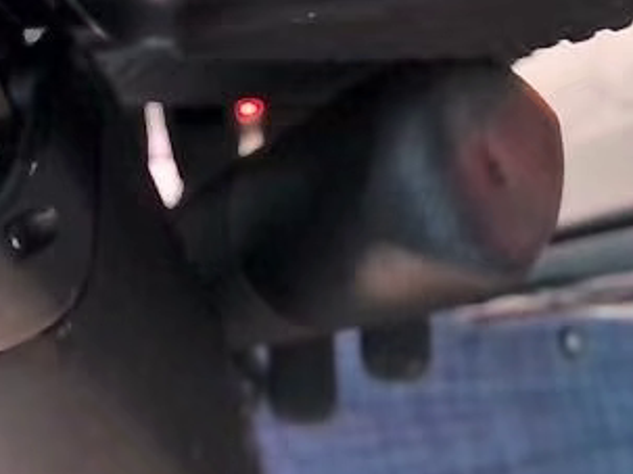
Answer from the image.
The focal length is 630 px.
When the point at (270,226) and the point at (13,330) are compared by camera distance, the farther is the point at (270,226).
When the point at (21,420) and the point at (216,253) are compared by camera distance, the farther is the point at (216,253).
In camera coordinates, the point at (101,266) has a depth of 6.1 cm.
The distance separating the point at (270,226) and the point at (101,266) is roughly 3.3 cm.
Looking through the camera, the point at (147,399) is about 6.8 cm away.
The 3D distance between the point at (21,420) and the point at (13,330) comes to 1.3 cm.
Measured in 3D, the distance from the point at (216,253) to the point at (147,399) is 3.1 cm.
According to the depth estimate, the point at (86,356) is 6.0 cm from the camera.
